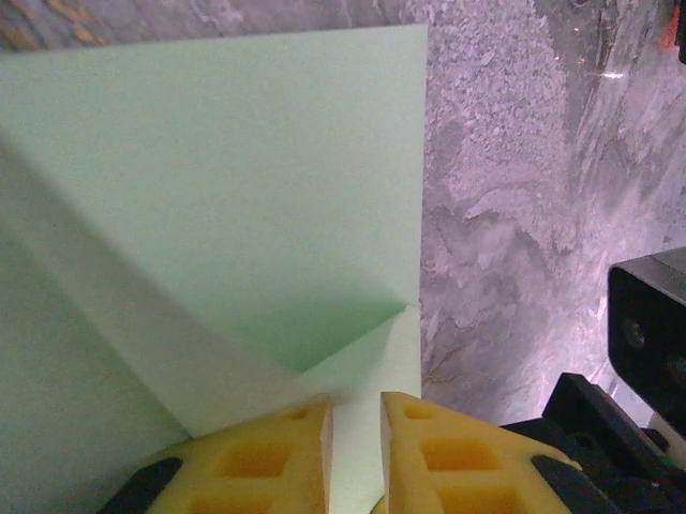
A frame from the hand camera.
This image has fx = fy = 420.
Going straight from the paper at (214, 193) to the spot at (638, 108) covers 9 inches.
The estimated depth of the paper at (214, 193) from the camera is 2 inches.
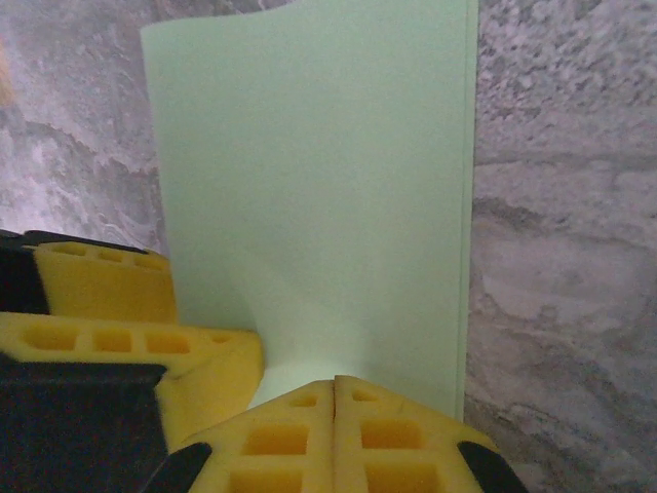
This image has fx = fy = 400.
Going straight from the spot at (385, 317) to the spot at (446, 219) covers 1 inch.
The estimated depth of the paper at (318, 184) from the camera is 4 inches.
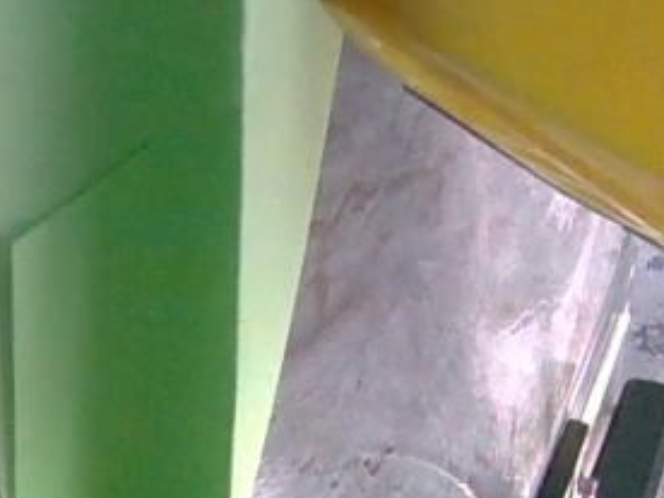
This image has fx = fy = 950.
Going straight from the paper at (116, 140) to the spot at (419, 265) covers 4 inches.
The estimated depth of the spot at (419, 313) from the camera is 7 inches.
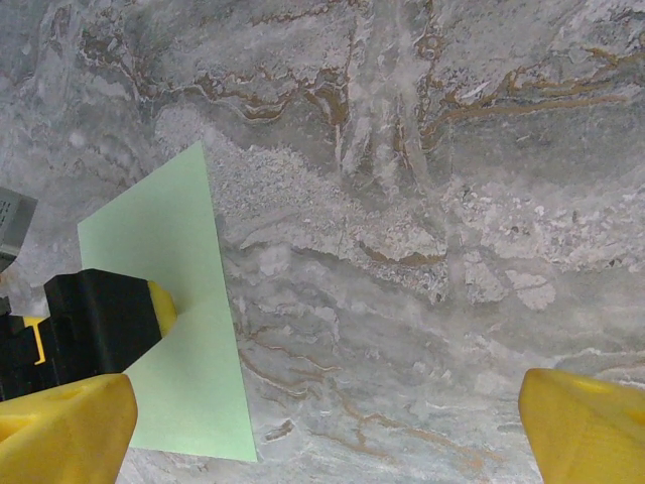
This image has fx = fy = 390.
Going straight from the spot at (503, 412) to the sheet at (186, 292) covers 8 inches.
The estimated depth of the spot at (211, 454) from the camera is 10 inches.
